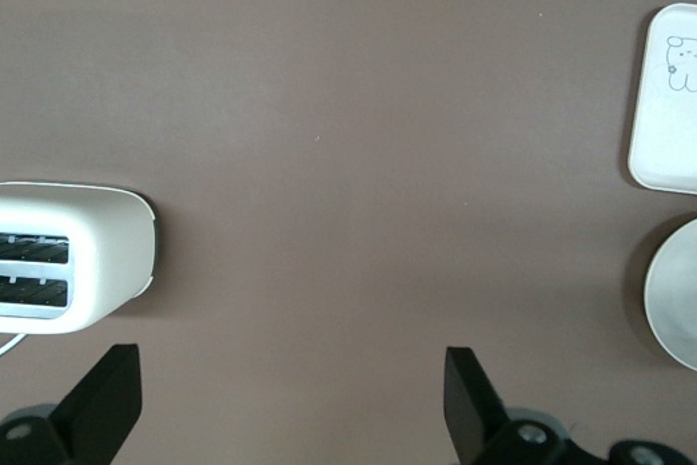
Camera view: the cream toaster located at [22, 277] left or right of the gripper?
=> left
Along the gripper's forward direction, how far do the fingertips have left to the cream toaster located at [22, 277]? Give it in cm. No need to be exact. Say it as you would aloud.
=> thirty-two centimetres
